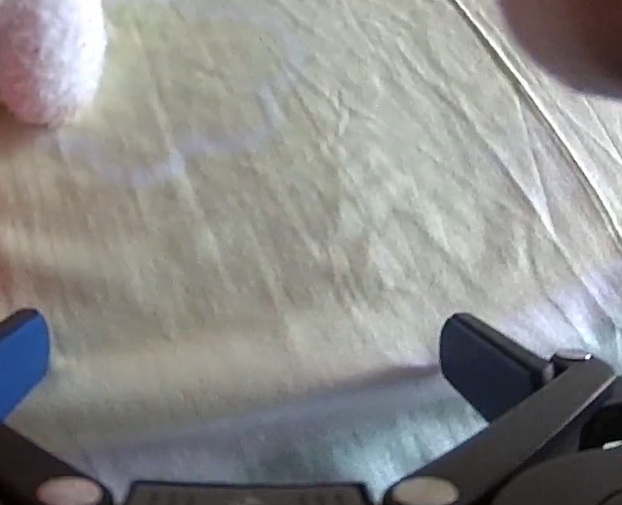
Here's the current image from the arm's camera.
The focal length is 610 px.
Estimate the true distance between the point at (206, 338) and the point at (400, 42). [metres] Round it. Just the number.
0.13
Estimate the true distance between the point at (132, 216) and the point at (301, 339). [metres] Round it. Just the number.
0.06
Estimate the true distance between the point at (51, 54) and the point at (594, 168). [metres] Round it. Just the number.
0.18
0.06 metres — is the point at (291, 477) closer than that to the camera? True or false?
False.
